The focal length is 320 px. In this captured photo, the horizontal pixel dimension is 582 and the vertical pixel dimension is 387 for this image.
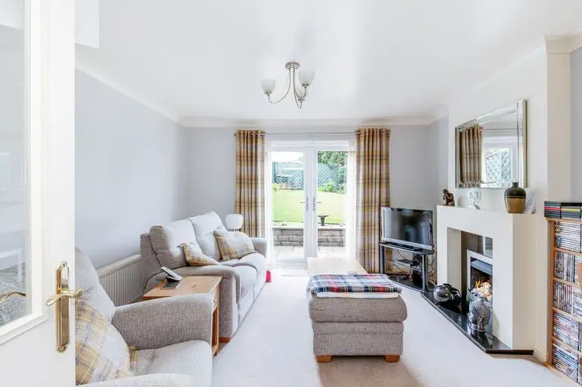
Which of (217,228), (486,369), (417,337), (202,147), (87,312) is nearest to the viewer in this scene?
(87,312)

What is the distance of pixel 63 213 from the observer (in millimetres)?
897

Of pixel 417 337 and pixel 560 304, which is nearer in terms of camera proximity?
pixel 560 304

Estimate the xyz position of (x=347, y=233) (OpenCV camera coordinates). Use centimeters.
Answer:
(94, 68, 532)

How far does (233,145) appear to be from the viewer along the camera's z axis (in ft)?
17.4

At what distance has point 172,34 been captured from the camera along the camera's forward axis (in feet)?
7.95

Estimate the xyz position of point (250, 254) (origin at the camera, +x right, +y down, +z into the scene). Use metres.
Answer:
(-0.53, 0.80, 4.17)

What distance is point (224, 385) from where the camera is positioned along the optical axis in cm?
213

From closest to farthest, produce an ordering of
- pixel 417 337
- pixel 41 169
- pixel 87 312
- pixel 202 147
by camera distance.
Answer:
1. pixel 41 169
2. pixel 87 312
3. pixel 417 337
4. pixel 202 147

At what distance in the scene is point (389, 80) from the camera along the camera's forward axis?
3.43m

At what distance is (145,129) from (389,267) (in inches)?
158

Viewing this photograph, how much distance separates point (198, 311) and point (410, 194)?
418 cm

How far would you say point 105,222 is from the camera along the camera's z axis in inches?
124

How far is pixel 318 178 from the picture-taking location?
533 centimetres

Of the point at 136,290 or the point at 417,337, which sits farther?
the point at 136,290

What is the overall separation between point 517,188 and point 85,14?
301cm

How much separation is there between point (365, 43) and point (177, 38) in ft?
4.70

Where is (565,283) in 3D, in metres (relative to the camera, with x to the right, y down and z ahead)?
(1.98, 0.65, 2.31)

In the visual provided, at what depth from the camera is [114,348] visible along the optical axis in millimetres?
1389

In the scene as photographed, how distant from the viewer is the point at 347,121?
518 cm

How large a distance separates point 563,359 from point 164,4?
361cm

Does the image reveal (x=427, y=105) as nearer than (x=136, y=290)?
No

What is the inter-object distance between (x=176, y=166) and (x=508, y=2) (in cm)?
426
